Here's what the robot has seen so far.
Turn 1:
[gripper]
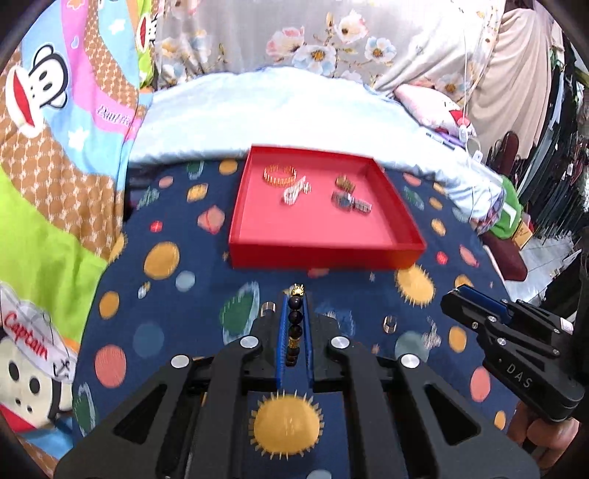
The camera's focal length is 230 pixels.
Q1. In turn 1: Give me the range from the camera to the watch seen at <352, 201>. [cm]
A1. 35.9 centimeters

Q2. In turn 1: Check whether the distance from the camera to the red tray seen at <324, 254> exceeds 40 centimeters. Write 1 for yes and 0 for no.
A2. 0

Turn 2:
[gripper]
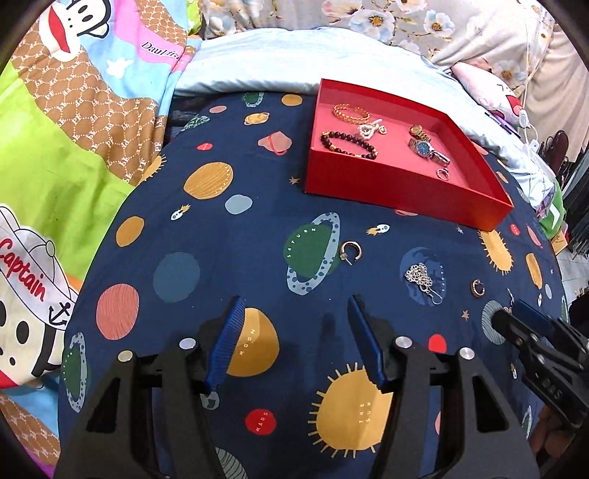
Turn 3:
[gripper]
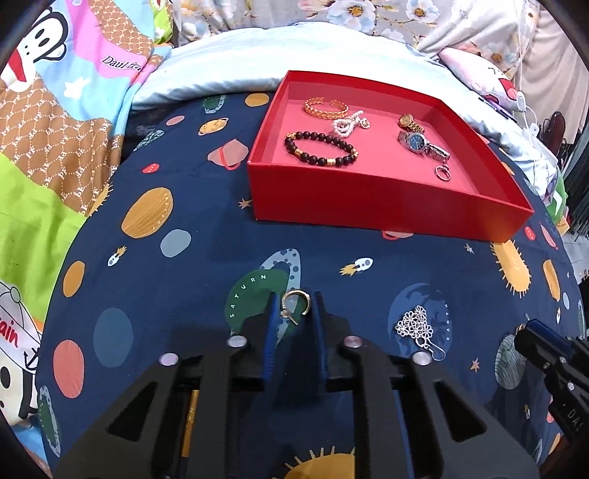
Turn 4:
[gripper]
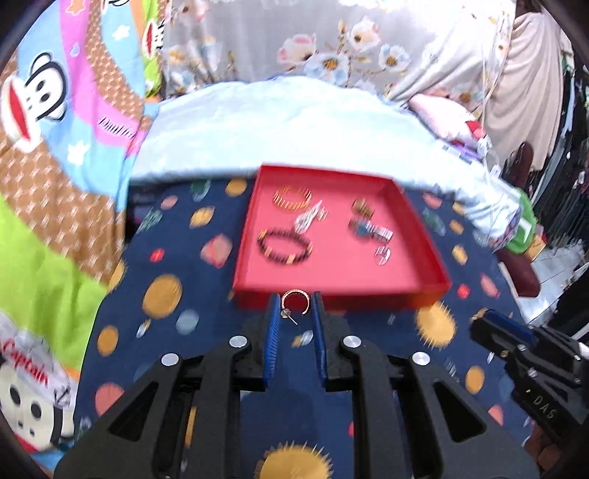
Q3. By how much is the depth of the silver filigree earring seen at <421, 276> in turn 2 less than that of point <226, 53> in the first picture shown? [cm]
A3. 61.1 centimeters

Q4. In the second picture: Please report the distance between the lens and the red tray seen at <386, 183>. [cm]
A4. 18.2 centimeters

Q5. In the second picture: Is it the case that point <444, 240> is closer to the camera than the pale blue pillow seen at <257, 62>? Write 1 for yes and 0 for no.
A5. 1

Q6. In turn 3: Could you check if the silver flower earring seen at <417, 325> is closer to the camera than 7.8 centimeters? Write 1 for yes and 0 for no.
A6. 0

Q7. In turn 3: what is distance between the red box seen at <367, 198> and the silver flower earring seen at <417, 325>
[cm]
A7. 8.5 centimeters

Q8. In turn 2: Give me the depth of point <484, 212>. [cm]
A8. 18.1 centimeters

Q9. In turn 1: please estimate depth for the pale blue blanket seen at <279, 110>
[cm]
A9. 57.0 centimeters

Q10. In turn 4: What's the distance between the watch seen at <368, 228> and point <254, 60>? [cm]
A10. 100.3 centimeters

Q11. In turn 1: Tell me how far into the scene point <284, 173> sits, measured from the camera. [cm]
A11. 41.0 centimeters

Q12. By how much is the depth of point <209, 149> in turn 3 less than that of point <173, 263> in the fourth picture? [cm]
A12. 5.4 centimeters

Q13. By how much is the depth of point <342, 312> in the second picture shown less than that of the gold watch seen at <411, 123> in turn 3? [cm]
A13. 9.5 centimeters

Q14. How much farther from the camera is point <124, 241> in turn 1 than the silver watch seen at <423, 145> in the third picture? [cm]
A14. 5.1 centimeters

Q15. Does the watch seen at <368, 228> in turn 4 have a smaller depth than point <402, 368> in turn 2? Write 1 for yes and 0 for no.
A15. 0

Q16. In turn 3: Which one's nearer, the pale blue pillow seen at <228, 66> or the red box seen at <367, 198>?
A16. the red box

